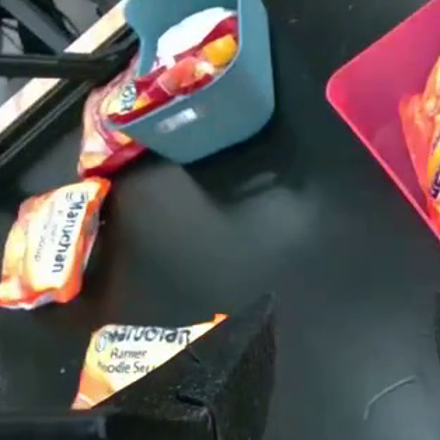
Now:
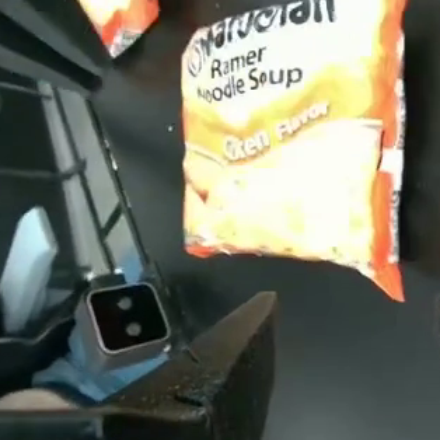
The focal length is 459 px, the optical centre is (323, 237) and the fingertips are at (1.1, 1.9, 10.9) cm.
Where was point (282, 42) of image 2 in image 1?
[158, 351]
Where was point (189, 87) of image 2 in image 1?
[92, 358]
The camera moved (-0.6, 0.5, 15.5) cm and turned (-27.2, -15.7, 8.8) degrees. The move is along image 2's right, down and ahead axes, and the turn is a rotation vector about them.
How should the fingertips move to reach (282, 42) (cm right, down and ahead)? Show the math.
Match in image 1: (158, 351)
Lens distortion: small
Without the rotation = (158, 351) rotated by (27.2, 15.7, -8.8) degrees = (294, 141)
Disparity in y = 141 - 42 = 99 px
Pixels from centre = 141 - 237 = -96 px
Depth = (focal length * move down - pixels from centre * move ahead) / disparity = (459 * 0.5 - (-96) * 15.5) / 99 = (229.5 - (-1488)) / 99 = 1717.5 / 99 = 17.3 cm
Right of the camera = (x - centre x) * depth / focal length = (282 - 323) * 17.3 / 459 = -1.5 cm
Down from the camera = (y - centre y) * depth / focal length = (42 - 237) * 17.3 / 459 = -7.3 cm
Offset = (right, down, depth) - fingertips = (-1.5, -7.3, 17.3) - (1.1, 1.9, 10.9) = (-2.6, -9.2, 6.4) cm
If I closed now, would that point be between the fingertips? no
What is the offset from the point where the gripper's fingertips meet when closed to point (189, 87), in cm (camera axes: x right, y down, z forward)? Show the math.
Match in image 1: (92, 358)
Lens distortion: small
Without the rotation = (92, 358) rotated by (27.2, 15.7, -8.8) degrees = (241, 156)
Disparity in y = 156 - 87 = 69 px
Pixels from centre = 156 - 237 = -81 px
Depth = (focal length * move down - pixels from centre * move ahead) / disparity = (459 * 0.5 - (-81) * 15.5) / 69 = (229.5 - (-1255.5)) / 69 = 1485 / 69 = 21.5 cm
Right of the camera = (x - centre x) * depth / focal length = (189 - 323) * 21.5 / 459 = -6.3 cm
Down from the camera = (y - centre y) * depth / focal length = (87 - 237) * 21.5 / 459 = -7.0 cm
Offset = (right, down, depth) - fingertips = (-6.3, -7.0, 21.5) - (1.1, 1.9, 10.9) = (-7.4, -8.9, 10.6) cm
If I closed now, would that point be between the fingertips? no
